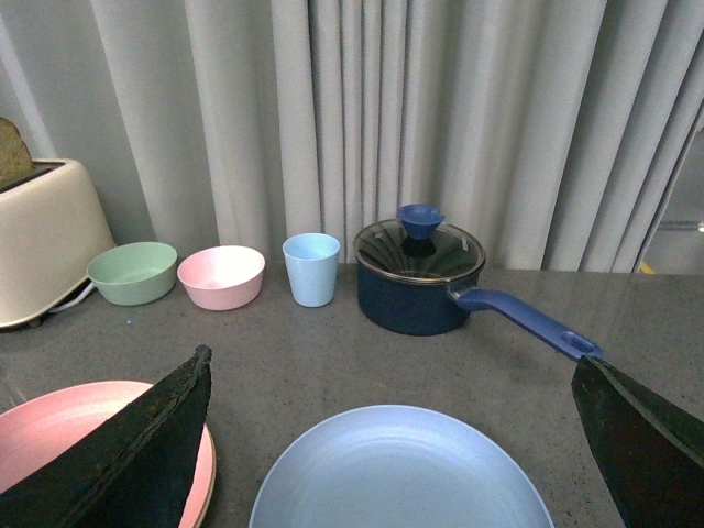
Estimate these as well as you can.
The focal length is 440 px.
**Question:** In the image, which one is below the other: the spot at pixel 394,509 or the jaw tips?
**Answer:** The spot at pixel 394,509

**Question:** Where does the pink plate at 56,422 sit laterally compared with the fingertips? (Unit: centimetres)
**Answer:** Left by 28.7 cm

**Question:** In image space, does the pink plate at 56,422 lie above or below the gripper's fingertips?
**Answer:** Below

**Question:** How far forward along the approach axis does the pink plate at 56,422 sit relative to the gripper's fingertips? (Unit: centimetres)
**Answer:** 20.4 cm

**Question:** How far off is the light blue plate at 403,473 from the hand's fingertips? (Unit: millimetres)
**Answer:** 318 mm

